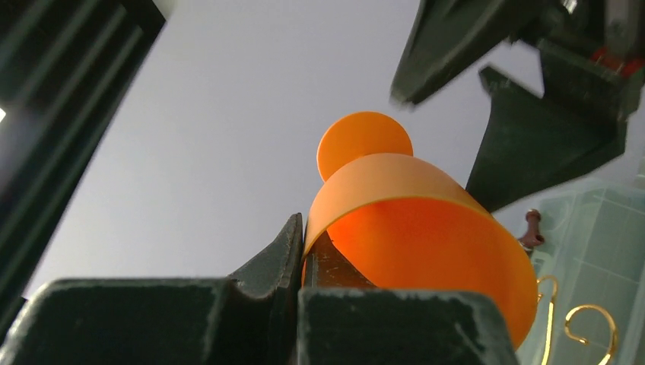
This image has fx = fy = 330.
Query: From where this photo was taken, how far away is the spot at pixel <42, 35>?
Result: 1.996 m
Query: Give me the range from the camera to the spot at pixel <160, 112>.
Result: 0.838 m
Query: Checking: how far is the spot at pixel <367, 168> from my camera right now?
Result: 0.130 m
Query: the camera and the spot at pixel <47, 33> more than 1 m apart? (Y/N)
Result: Y
